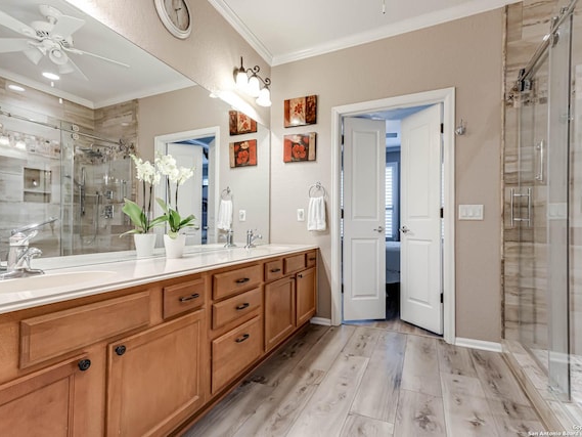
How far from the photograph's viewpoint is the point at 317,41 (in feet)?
9.44

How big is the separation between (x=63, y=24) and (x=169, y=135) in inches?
28.6

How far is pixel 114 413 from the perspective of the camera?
39.7 inches

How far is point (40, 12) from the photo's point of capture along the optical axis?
128cm

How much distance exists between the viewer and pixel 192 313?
137cm

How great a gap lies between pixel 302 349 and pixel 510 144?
2.28m

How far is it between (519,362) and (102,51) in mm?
3172

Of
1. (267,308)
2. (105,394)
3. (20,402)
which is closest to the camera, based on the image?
(20,402)

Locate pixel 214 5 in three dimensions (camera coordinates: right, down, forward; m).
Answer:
(-0.61, -1.69, 2.35)

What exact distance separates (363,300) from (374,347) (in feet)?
2.12

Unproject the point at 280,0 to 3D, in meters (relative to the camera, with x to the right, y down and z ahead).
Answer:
(-0.08, -1.73, 2.35)

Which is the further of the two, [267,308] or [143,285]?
[267,308]

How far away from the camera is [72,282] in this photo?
123 cm

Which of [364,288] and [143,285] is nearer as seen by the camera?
[143,285]

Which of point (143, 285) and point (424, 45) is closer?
point (143, 285)

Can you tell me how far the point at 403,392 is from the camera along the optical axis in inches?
69.2

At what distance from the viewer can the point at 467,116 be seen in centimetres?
243

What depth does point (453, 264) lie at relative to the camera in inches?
96.7

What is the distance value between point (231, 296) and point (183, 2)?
2.00 m

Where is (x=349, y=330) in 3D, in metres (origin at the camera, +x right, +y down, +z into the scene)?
(0.54, 1.04, 2.78)

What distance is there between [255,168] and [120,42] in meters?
1.51

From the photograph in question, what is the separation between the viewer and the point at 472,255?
95.0 inches

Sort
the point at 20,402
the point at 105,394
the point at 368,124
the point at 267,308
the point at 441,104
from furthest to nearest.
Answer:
the point at 368,124, the point at 441,104, the point at 267,308, the point at 105,394, the point at 20,402
